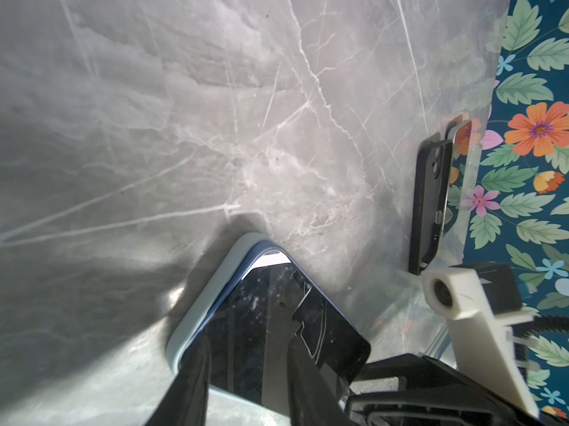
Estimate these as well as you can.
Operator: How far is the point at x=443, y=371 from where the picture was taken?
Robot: The camera is 20.5 centimeters from the point at x=443, y=371.
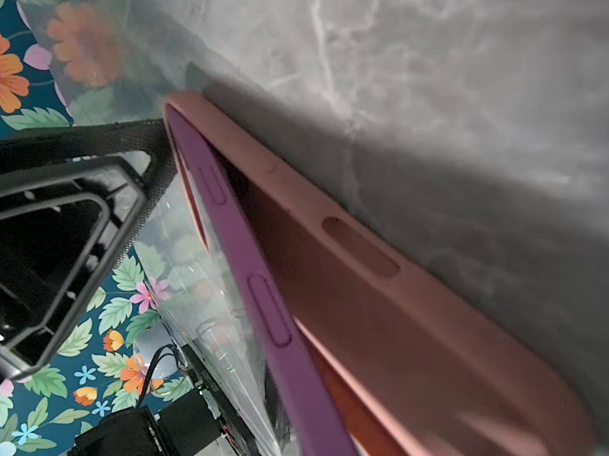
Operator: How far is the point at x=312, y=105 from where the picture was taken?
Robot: The camera is 8.9 centimeters from the point at x=312, y=105.
